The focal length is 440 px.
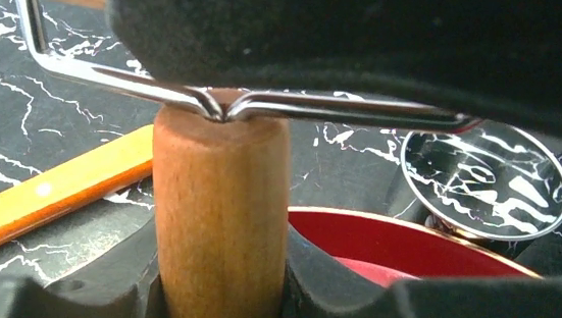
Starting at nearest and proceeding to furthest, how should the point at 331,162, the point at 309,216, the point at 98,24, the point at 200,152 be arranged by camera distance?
1. the point at 200,152
2. the point at 309,216
3. the point at 331,162
4. the point at 98,24

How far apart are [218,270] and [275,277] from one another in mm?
11

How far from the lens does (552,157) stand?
0.215 m

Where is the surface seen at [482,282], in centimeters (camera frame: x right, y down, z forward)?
(1.5, 1.0, 3.6)

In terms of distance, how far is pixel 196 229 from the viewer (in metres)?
0.073

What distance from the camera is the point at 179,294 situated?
3.14 inches

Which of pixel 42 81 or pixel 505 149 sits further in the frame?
pixel 42 81

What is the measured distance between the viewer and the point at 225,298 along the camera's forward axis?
3.07 inches

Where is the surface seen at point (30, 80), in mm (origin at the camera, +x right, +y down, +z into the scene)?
(-167, -53, 274)

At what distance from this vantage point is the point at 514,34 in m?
0.035

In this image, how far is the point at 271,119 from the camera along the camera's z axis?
74 mm

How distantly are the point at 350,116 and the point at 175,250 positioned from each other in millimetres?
38

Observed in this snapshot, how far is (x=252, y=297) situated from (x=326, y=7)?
5.8 centimetres

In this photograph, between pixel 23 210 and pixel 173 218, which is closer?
pixel 173 218

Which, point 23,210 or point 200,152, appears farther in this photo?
point 23,210

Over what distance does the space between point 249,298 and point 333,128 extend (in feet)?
0.623

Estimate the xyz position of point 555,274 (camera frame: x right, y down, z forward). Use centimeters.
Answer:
(12.4, 5.3, 21.7)

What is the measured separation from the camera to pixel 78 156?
238mm

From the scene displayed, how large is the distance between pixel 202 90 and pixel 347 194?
0.171m

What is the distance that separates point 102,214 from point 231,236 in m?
0.165

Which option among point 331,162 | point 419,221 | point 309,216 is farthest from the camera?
point 331,162

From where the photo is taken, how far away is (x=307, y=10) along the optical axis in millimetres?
37

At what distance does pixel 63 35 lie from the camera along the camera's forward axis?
307mm
